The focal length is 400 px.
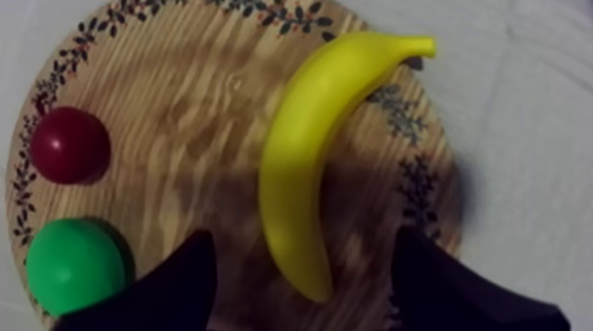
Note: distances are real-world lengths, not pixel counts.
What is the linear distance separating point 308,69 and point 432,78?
0.081 m

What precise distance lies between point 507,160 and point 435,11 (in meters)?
0.105

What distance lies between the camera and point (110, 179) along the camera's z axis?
0.823 ft

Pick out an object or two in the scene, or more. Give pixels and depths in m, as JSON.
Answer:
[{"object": "green pear", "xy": [74, 265], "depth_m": 0.198}, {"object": "round wooden board", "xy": [192, 126], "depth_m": 0.247}, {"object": "small red fruit", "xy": [69, 144], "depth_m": 0.213}, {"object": "yellow banana", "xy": [313, 146], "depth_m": 0.201}]

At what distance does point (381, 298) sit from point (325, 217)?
0.195 feet

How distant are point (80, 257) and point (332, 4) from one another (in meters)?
0.216

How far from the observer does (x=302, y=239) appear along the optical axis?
8.03 inches

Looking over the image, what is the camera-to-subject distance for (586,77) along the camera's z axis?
210 mm

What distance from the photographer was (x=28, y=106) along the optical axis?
254 millimetres

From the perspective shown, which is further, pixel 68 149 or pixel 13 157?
pixel 13 157

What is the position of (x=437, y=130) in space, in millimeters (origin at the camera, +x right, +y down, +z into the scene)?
(80, -20, 214)

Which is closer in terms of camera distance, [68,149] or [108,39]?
[68,149]

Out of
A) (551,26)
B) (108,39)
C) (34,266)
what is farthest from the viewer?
(108,39)

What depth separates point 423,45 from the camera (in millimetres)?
197

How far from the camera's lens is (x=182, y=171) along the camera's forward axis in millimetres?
247

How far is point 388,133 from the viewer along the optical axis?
0.222 meters

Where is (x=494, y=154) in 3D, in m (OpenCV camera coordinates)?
(0.122, -0.007, 0.220)

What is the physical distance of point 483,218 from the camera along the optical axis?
0.725ft
